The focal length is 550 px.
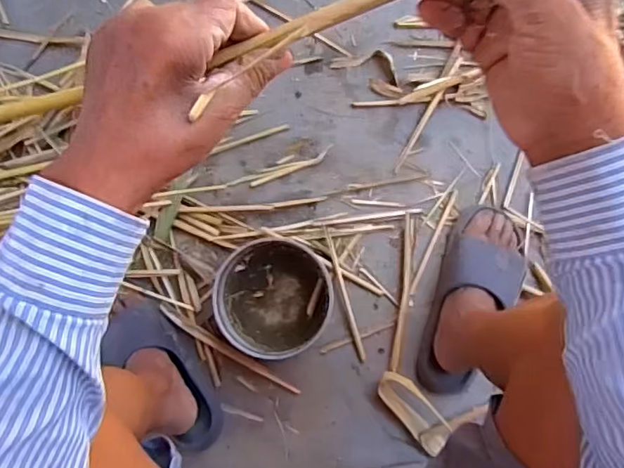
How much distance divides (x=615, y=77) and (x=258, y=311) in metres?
0.614

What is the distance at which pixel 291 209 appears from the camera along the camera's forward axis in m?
0.827

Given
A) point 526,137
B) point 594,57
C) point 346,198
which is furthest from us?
point 346,198

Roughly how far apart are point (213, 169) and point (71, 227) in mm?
572

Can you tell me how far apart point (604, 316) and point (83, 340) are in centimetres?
27.4

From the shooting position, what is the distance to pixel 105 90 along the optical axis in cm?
27.1

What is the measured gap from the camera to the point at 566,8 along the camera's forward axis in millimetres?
258

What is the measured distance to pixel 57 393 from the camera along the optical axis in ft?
0.919

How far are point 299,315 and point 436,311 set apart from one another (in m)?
0.201

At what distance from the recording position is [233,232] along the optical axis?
820 millimetres

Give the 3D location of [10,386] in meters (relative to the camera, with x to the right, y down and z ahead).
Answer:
(-0.145, 0.073, 0.265)

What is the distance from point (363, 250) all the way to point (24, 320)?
60.0 centimetres

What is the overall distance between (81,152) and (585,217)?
0.859 ft

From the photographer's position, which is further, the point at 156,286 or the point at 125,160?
the point at 156,286

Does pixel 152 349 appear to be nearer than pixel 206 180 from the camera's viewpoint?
Yes

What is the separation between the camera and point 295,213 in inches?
32.60

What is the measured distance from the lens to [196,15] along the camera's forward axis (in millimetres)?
270

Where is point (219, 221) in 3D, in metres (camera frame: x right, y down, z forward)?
(-0.138, -0.018, 0.823)

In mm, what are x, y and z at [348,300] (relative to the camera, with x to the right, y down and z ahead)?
(53, 98, 813)

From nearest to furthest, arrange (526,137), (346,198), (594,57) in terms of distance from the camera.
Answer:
(594,57) → (526,137) → (346,198)

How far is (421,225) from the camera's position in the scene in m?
0.823

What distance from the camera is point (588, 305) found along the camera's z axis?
30.0 cm

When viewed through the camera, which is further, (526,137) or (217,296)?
(217,296)
